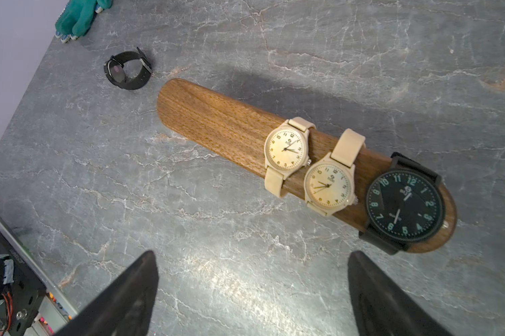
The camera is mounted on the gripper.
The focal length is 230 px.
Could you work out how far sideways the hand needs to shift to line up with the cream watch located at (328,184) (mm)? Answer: Maybe 50 millimeters right.
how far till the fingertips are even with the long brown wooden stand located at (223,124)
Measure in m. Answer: Something like 0.117 meters.
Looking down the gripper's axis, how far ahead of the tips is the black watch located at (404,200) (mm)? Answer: That'd be 40 millimeters.
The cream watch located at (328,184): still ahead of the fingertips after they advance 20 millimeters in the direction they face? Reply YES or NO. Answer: YES
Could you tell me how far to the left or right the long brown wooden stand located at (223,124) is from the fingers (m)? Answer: My estimate is 0.025 meters left.
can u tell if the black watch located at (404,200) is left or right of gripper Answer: That's right.
